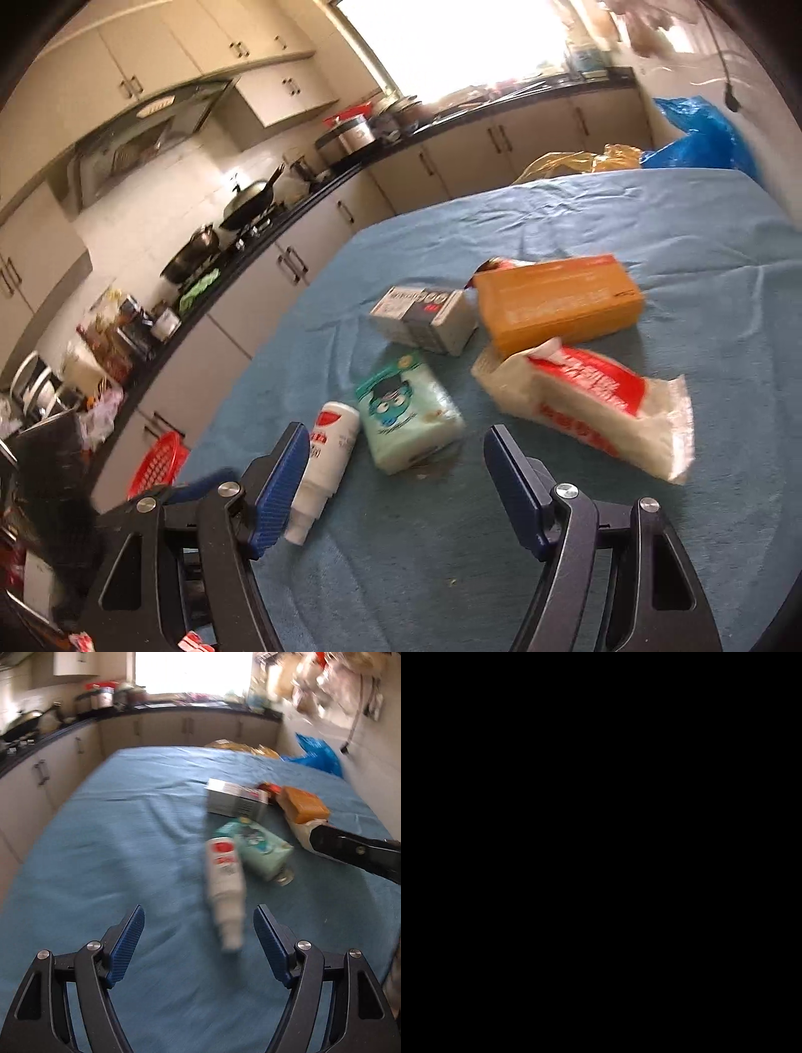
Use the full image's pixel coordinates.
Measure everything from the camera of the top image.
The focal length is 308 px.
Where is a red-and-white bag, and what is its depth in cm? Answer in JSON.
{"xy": [591, 402], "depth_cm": 10.8}
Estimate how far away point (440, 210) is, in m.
0.45
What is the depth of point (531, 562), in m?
0.10
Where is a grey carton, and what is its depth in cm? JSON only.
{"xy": [426, 316], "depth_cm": 21.3}
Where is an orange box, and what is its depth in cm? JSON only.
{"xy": [557, 301], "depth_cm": 15.8}
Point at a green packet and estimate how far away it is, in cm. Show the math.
Pixel: (406, 411)
Edge pixels: (365, 437), (445, 389)
Size in the image = sqrt((445 - 365)**2 + (437 - 389)**2) = 93 px
Physical size ~ 5.7 cm
Depth = focal length * physical size / size in the image = 308 * 5.7 / 93 = 18.9 cm
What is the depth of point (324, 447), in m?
0.18
